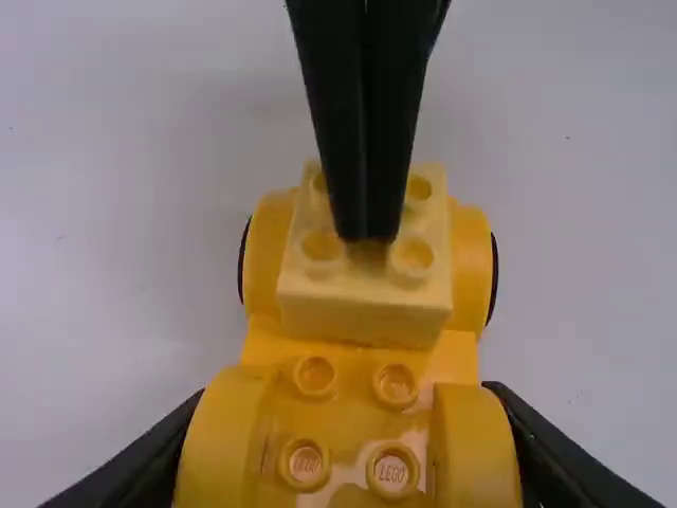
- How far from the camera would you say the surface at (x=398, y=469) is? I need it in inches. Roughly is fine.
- 3 inches.
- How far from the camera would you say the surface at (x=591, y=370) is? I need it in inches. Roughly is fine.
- 4 inches.
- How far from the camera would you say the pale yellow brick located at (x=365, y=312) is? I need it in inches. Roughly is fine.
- 3 inches.
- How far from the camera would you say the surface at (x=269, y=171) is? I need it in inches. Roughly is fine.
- 6 inches.
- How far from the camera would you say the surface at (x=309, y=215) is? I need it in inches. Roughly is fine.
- 3 inches.
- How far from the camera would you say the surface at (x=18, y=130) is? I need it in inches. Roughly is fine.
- 6 inches.
